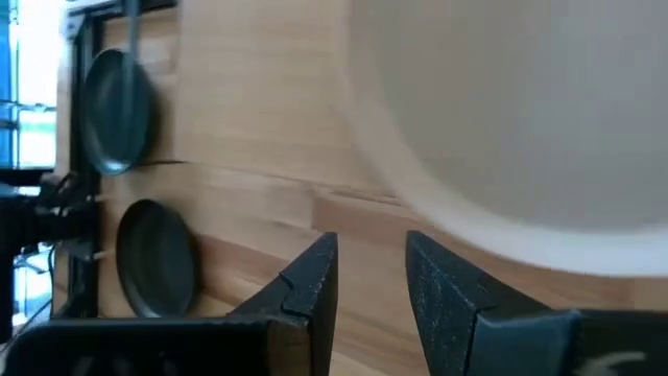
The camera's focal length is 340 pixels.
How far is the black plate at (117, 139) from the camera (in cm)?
53.7
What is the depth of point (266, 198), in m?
0.42
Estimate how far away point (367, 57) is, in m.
0.18
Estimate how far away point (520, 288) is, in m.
0.29
